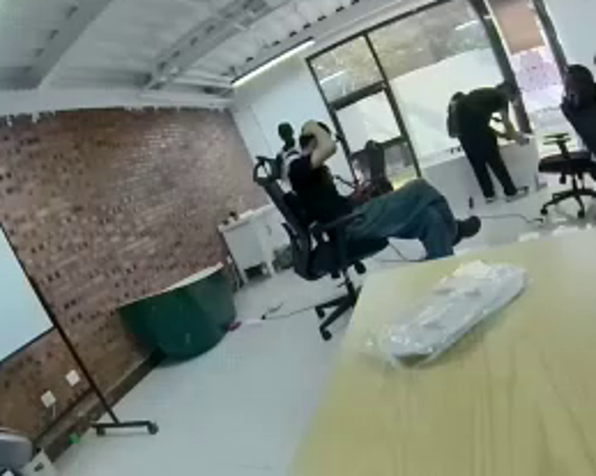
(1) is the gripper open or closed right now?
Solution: Can't tell, the gripper isn't visible in this shot.
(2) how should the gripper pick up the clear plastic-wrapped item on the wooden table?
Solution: gently, without tearing the plastic
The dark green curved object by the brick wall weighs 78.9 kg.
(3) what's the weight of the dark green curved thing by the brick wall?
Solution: 78.9 kg
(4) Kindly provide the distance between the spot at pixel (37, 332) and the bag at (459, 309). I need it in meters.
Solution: 1.85
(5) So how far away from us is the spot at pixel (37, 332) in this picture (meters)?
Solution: 1.42
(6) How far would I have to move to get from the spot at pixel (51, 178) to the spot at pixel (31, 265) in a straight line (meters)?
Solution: 0.81
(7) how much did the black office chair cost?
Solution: can't tell from a photo
